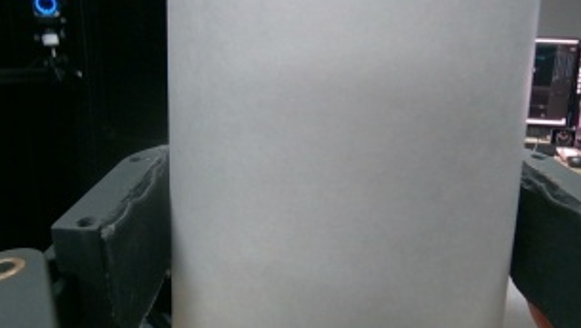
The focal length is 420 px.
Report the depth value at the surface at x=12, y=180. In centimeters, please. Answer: ~126 centimeters
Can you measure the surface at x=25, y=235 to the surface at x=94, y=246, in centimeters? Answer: ~150 centimeters
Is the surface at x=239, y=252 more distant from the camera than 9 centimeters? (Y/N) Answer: N
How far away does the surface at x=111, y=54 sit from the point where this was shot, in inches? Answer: ~54 inches
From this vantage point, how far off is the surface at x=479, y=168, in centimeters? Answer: ~6 centimeters
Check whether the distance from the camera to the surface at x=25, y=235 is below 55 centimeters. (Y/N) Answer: N
